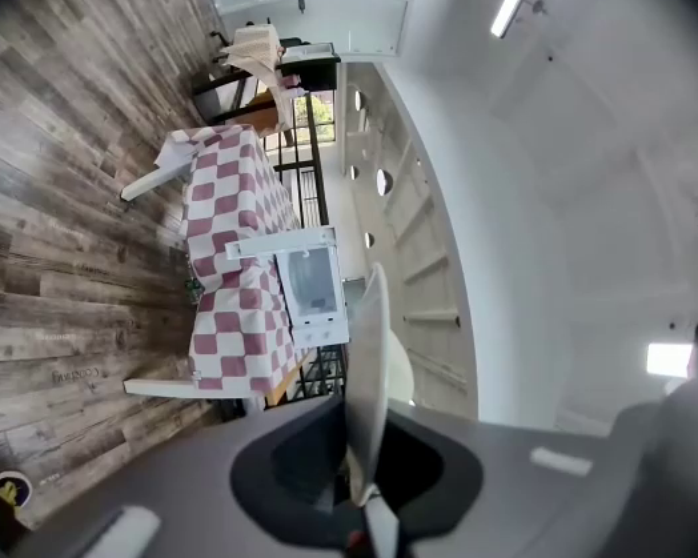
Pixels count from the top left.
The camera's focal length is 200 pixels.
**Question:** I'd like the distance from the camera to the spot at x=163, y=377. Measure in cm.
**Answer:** around 77.2 centimetres

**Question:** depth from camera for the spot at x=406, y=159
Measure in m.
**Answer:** around 4.228 metres

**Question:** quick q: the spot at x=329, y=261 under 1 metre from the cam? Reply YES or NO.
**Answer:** YES

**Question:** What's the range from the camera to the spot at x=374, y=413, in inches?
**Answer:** around 3.1 inches

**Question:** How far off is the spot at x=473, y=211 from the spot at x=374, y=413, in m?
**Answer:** around 2.368 metres

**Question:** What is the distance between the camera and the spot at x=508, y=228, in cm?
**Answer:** around 189.6 centimetres

